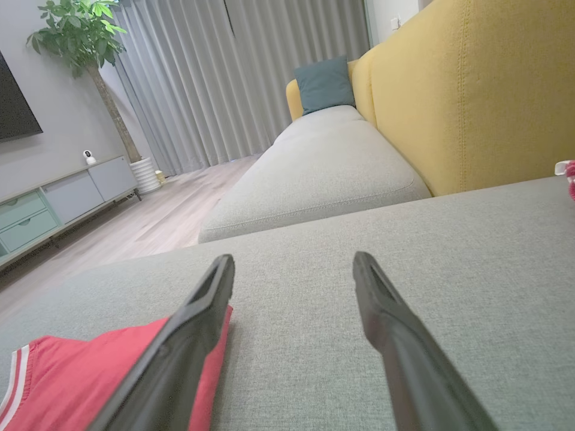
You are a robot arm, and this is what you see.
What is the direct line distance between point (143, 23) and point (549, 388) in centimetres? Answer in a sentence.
The distance is about 452 cm.
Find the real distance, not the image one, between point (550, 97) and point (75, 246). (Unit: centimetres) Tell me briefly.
About 276 cm apart.
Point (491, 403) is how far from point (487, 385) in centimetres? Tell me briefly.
1 cm or so.
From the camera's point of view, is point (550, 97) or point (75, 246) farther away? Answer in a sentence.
Point (75, 246) sits farther back.
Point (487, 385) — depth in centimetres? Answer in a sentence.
The depth is 16 cm.
